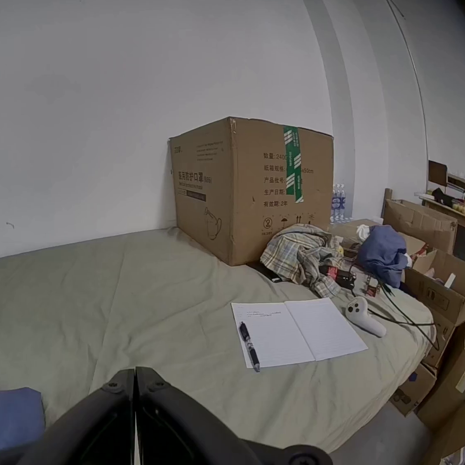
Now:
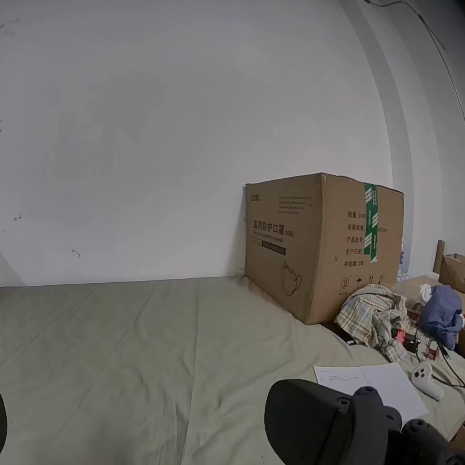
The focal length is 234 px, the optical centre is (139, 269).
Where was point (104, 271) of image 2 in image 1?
[39, 238]
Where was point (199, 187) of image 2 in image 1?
[122, 145]
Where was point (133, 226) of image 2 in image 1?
[60, 191]
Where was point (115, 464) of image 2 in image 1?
[32, 404]
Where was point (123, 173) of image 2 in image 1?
[45, 141]
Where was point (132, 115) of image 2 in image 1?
[52, 84]
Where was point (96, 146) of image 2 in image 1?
[18, 118]
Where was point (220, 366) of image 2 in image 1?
[134, 309]
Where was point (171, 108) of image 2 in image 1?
[90, 72]
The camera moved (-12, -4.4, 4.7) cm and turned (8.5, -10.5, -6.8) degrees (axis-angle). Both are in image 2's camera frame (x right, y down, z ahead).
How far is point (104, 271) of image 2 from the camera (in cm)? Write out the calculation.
Same point in image 1: (39, 238)
Lens distortion: too large to triangulate
Depth by eye ≈ 125.2 cm
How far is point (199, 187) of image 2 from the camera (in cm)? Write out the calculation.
Same point in image 1: (122, 145)
Lens distortion: too large to triangulate
Depth by eye ≈ 112.0 cm
